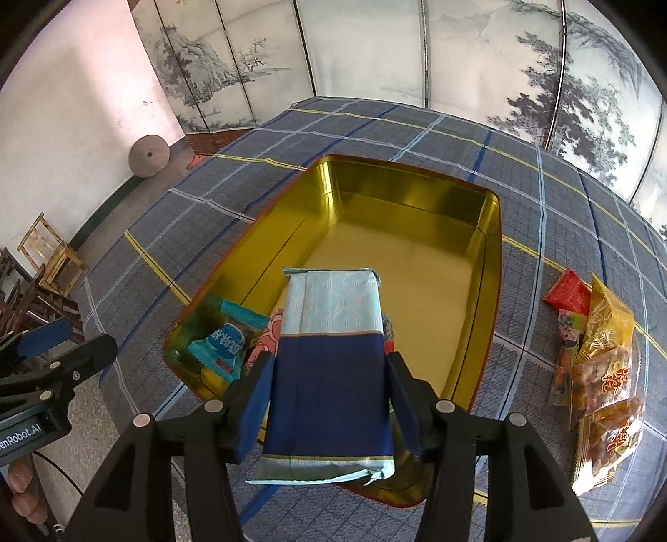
Camera-to-point at (127, 161) range, in inches? Just the number.
71.1
Camera-to-point at (373, 177) range, in inches? Just the number.
9.0
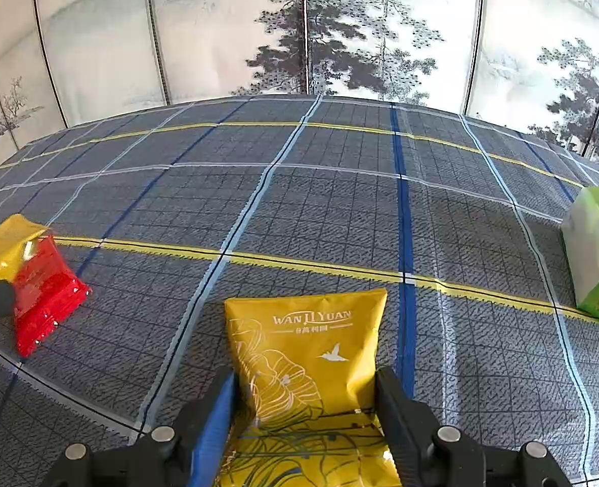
Camera-to-point at (500, 177) range, in inches? Just the number.
10.0
Camera-to-point at (534, 403) range, in inches? Just the number.
3.9
